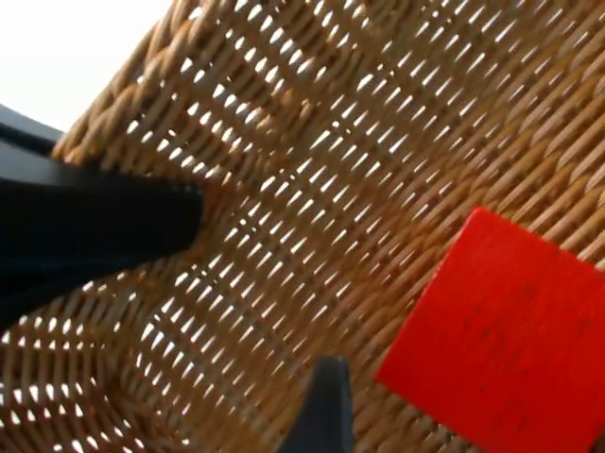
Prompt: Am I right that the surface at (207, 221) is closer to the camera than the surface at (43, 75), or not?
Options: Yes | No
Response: Yes

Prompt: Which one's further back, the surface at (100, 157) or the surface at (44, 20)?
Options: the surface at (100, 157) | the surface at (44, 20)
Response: the surface at (44, 20)

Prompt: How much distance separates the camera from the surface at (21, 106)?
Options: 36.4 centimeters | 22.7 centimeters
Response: 36.4 centimeters

